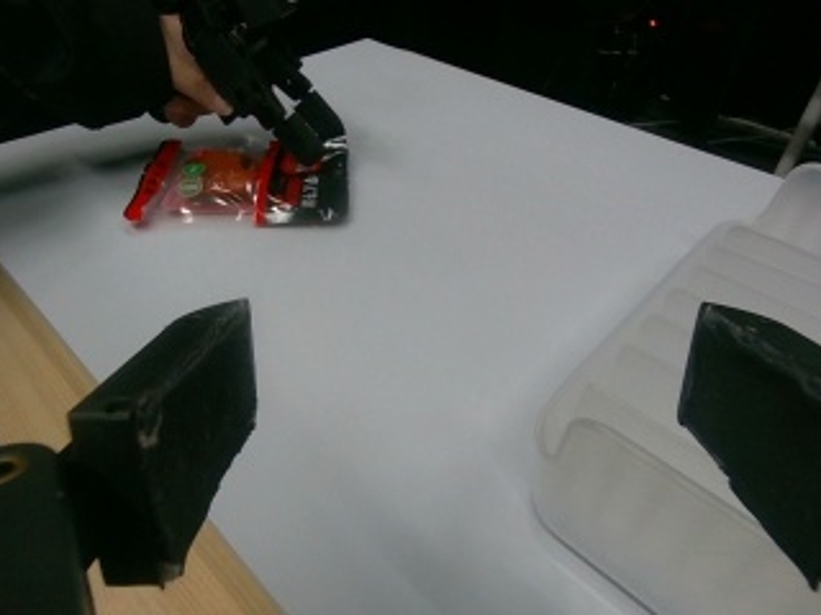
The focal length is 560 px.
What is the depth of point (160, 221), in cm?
40.9
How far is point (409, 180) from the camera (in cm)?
45.7
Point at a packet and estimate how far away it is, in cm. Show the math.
Position in the image: (245, 183)
Endpoints: (142, 181), (347, 181)
Apparent size = 347 - 142 = 205 px
True size ≈ 15.3 cm
Depth = focal length × true size / apparent size = 560 × 15.3 / 205 = 41.8 cm
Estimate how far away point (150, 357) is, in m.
0.074
